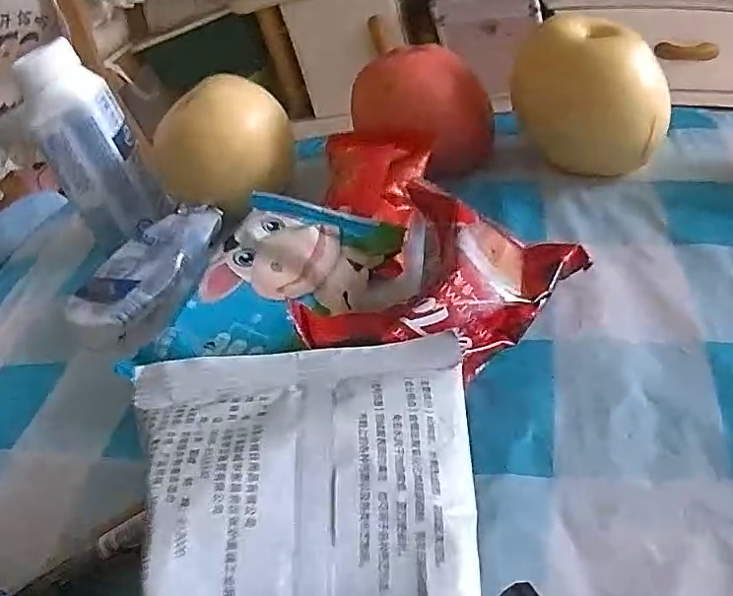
Input: What's the straight distance from the cluttered white TV cabinet seen at [704, 24] over to the torn red snack wrapper seen at [448, 290] in m?
Output: Looks like 1.244 m.
Input: Please verify whether the lens is less than 0.44 m from the cluttered white TV cabinet seen at [704, 24].
Output: no
Input: I want to know how far the cartoon cow seen at [261, 290] is from the camera. Give it in m.
Output: 0.228 m or so.
Input: Pixel [83, 13] and pixel [207, 476]: which of them is farther from the lens?
Output: Pixel [83, 13] lies farther out.
